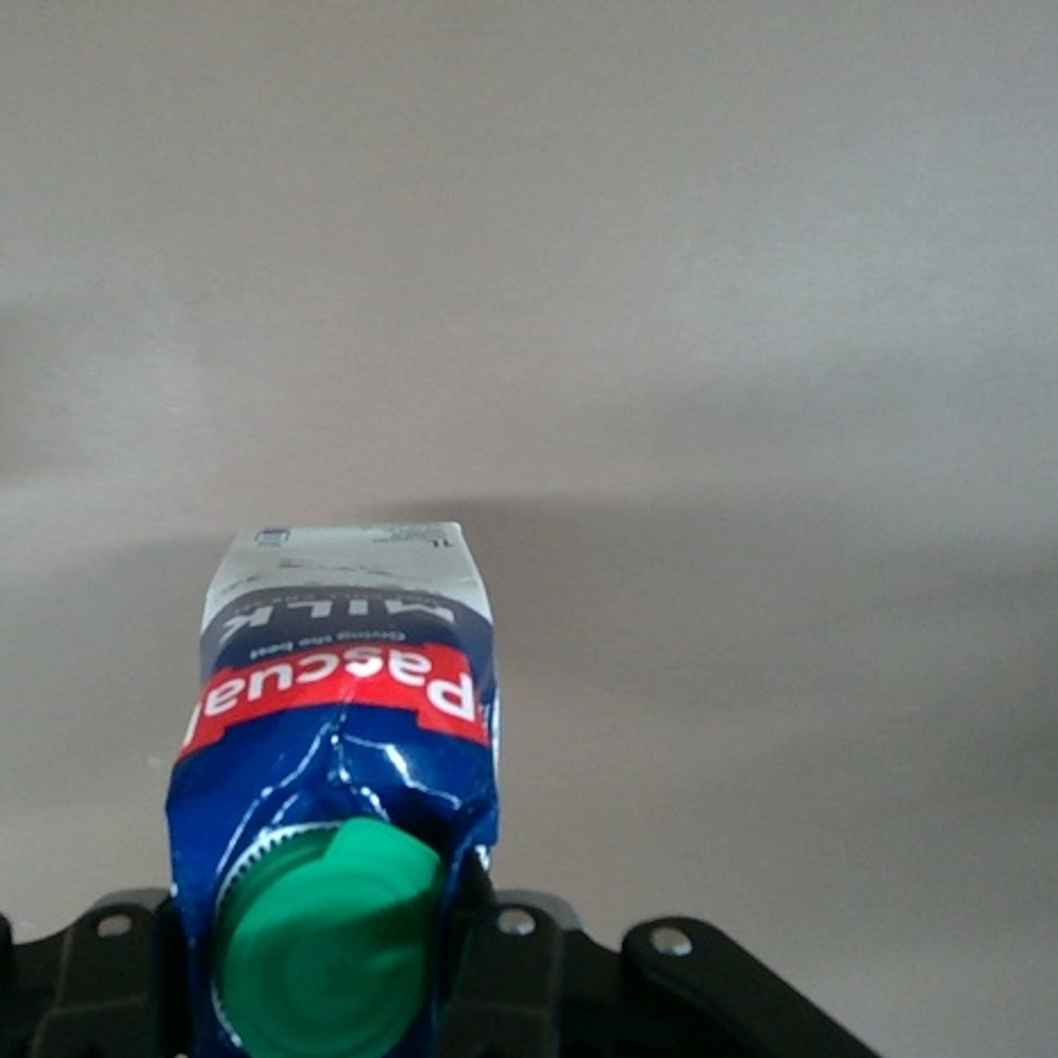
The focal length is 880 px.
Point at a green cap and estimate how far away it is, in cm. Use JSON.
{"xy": [325, 925], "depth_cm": 11.8}
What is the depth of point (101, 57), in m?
0.374
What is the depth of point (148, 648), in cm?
41.9
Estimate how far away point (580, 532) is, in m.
0.413
